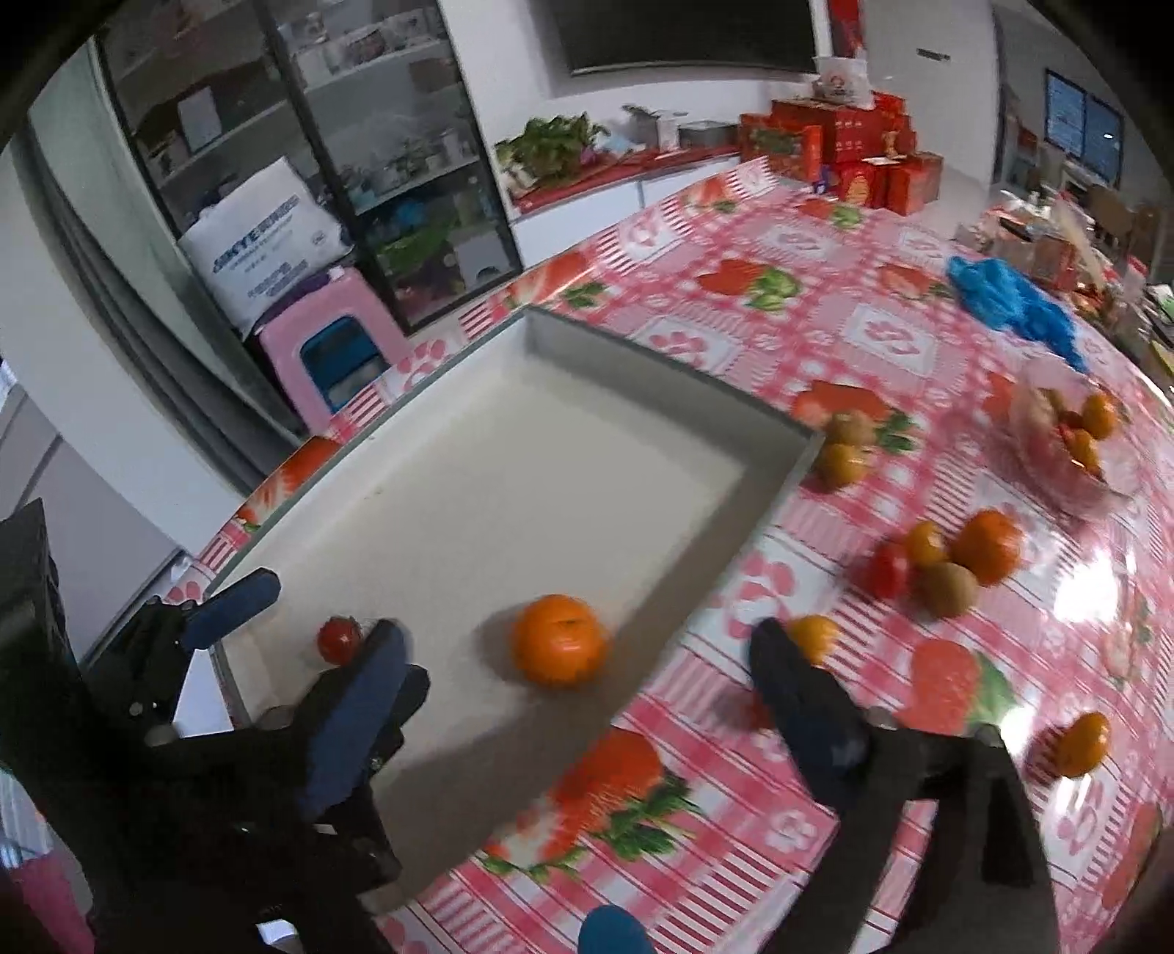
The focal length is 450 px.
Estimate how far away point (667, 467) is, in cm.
23.7
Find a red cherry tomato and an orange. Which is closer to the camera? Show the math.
Red cherry tomato: pixel (340, 637), depth ≈ 19.0 cm
Orange: pixel (560, 643), depth ≈ 16.4 cm
Depths: 16.4 < 19.0
Closer to the camera: orange
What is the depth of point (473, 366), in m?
0.289
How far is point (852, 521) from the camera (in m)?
0.199
